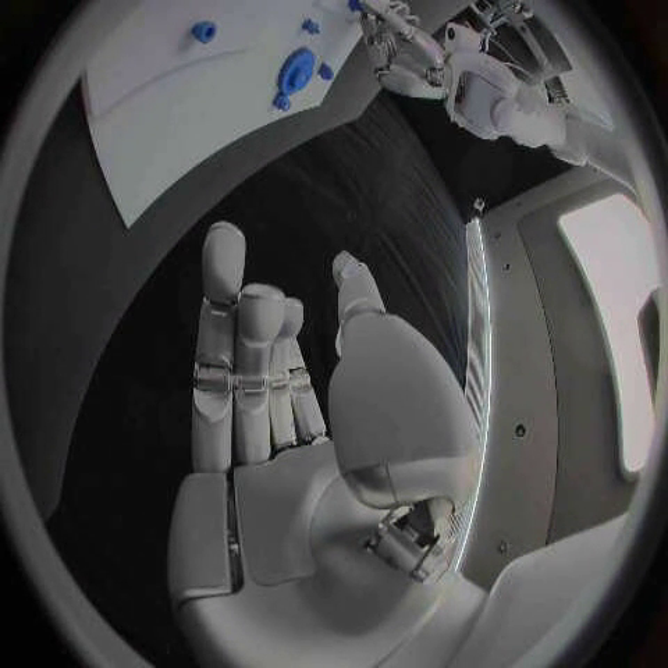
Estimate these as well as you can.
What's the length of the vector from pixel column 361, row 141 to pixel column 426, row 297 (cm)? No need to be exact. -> 98 centimeters
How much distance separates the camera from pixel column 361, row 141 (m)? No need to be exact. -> Its depth is about 1.02 meters.
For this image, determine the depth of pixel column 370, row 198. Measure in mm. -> About 964 millimeters.
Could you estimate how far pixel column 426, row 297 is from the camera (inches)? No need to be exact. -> About 45 inches from the camera.
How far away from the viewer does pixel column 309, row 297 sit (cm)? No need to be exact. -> Looks like 66 centimeters.
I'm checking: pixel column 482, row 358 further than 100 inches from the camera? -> no
